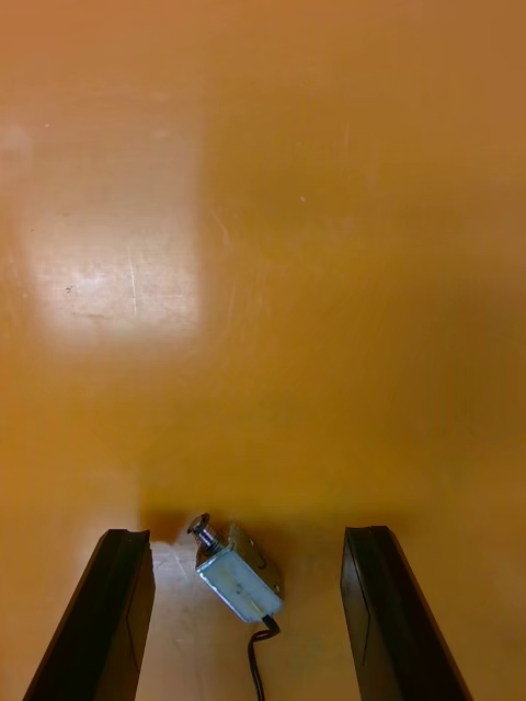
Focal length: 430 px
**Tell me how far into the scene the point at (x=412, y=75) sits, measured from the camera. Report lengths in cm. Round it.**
9

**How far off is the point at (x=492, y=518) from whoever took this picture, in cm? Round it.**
10

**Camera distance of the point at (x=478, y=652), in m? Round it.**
0.11

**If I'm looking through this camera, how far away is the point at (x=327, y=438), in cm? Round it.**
10

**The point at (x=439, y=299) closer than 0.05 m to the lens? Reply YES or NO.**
NO

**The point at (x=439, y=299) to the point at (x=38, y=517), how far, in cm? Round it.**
12

